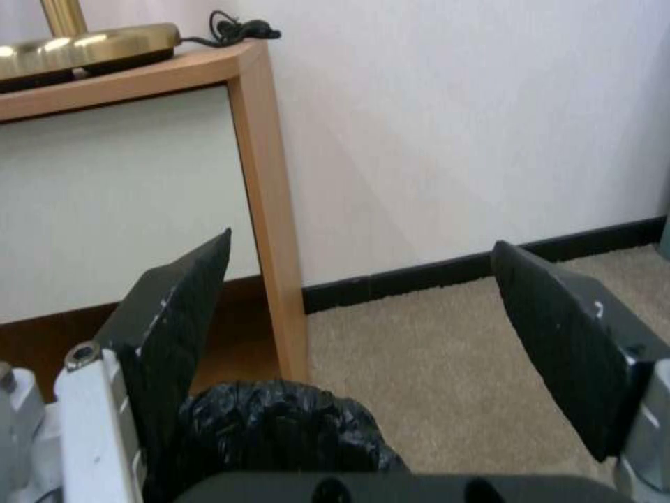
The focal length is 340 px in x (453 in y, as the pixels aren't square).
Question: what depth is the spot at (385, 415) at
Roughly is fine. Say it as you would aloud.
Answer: fifty-nine centimetres

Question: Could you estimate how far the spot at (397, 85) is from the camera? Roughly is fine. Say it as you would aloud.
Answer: sixty-four centimetres

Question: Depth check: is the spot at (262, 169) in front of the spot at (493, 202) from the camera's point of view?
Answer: yes

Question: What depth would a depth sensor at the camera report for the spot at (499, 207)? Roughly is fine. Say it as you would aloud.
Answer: seventy-six centimetres

